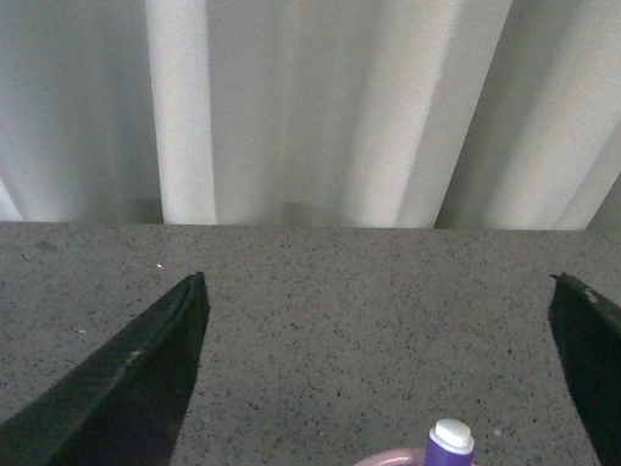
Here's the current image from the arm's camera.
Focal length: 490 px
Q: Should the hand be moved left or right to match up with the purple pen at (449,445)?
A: right
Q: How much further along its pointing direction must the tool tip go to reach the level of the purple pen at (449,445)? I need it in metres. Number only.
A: 0.015
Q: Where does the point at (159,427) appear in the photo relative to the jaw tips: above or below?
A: below
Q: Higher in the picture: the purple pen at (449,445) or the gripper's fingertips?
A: the gripper's fingertips
